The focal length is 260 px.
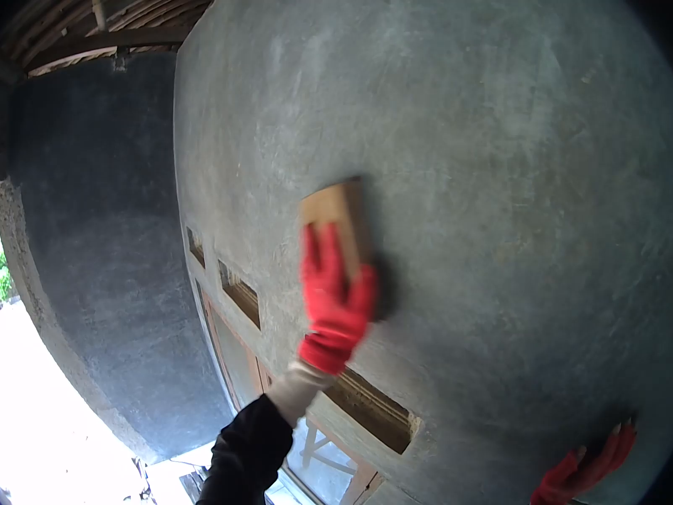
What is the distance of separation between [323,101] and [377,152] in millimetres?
123

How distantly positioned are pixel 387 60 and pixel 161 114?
1.318 metres

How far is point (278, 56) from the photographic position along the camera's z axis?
1.191 ft

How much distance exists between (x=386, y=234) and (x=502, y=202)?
0.472 feet

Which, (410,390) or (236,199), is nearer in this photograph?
(410,390)

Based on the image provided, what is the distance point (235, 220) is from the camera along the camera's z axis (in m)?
0.643

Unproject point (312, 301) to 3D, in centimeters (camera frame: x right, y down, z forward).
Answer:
(-3.1, 6.4, 33.2)

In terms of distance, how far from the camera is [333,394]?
20.36 inches

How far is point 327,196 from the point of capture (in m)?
0.305

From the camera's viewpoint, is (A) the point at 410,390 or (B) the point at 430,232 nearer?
(B) the point at 430,232

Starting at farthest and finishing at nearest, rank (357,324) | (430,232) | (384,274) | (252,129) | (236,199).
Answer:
(236,199) > (252,129) > (384,274) > (357,324) > (430,232)

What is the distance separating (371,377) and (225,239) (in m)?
0.580

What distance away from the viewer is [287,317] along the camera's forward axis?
54.7cm

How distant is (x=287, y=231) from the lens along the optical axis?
466mm

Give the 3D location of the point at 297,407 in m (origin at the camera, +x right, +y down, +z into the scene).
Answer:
(-0.049, 0.202, 0.289)

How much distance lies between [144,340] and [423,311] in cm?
168.9

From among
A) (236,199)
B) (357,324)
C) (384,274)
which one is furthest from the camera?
(236,199)

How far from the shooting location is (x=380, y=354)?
0.358 m

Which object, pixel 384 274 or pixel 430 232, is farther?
pixel 384 274

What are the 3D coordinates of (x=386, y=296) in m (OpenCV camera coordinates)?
(0.065, 0.056, 0.328)

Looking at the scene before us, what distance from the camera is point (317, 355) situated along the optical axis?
0.957 ft

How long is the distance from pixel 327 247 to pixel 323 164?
13.3 cm

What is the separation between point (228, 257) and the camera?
0.739 m
